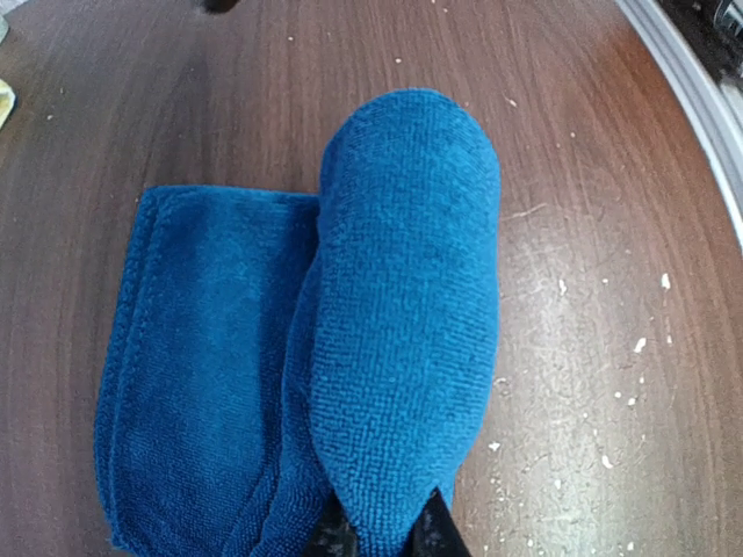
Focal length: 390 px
How far forward must the end effector still travel before its fingertips come level with the blue towel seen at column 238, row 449?
Approx. 1.7 centimeters.
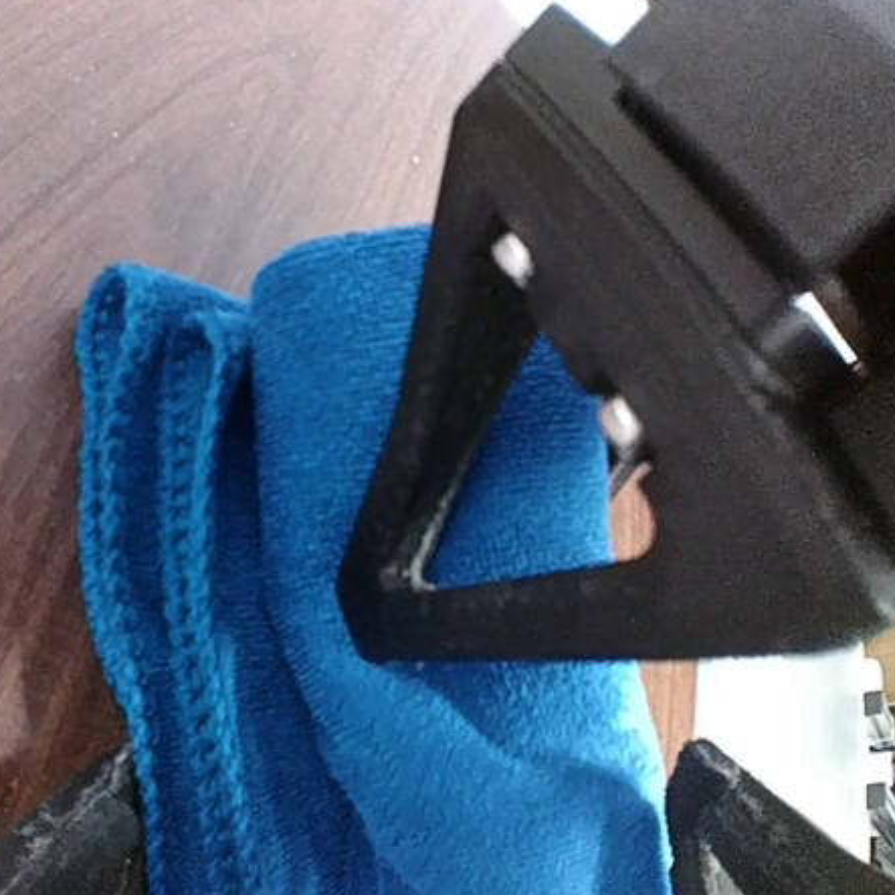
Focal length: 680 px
How far forward must the end effector still travel before its fingertips come level with the blue towel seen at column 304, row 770?
Approx. 0.7 centimeters.
